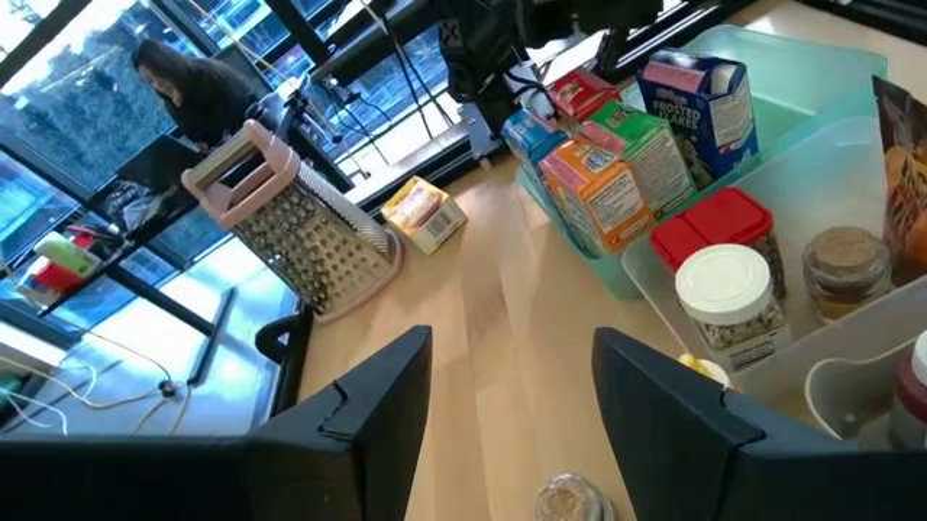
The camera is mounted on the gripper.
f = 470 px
- Tell me how far into the scene the brown packet sits, measured from the camera. Answer in metres. Leave out the unit.
= 0.237
- tool tip to the red lid at pixel x=729, y=219, distance please
Answer in metres. Leave out the unit.
= 0.244
- Before approaching the brown packet, how far must I move horizontally and vertically to be lined up? Answer in metres. Leave out the unit. Count right and up as positive.
= [0.211, 0.049]
